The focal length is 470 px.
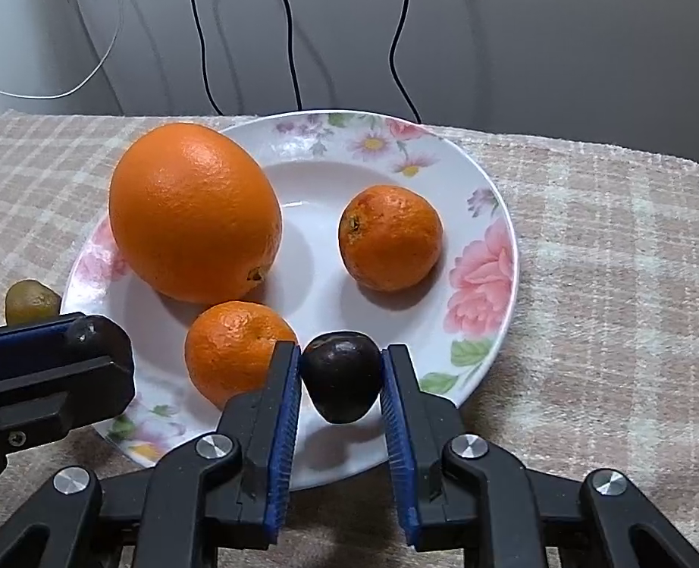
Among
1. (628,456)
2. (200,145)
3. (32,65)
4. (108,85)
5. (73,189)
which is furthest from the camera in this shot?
(108,85)

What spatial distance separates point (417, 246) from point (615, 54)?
325 millimetres

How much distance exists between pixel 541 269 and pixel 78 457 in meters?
0.20

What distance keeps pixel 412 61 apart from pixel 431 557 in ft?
1.35

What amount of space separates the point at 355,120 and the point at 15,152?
32.9 cm

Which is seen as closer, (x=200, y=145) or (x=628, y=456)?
(x=628, y=456)

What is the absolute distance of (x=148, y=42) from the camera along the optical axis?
0.48 meters

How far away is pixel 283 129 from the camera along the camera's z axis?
222 mm

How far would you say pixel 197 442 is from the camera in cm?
8.0

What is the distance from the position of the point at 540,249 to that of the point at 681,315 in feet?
0.23

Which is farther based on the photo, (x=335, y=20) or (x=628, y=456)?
(x=335, y=20)

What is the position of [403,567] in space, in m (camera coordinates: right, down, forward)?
(0.017, 0.087, 0.123)

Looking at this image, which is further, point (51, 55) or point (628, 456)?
point (51, 55)

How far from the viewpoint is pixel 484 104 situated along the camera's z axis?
41.7 centimetres

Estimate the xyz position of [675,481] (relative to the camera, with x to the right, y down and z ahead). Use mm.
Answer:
(110, 70, 120)

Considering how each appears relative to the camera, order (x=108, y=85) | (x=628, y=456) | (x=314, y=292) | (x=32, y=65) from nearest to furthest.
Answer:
(x=628, y=456) < (x=314, y=292) < (x=32, y=65) < (x=108, y=85)

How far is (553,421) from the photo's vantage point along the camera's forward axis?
145 mm

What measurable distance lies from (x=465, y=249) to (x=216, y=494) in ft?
0.41

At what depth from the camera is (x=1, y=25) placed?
1.199ft

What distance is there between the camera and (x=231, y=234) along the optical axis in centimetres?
15.5

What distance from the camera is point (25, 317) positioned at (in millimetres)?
178

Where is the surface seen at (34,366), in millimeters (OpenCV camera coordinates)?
(-97, 28, 120)

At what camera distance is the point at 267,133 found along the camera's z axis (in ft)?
0.73
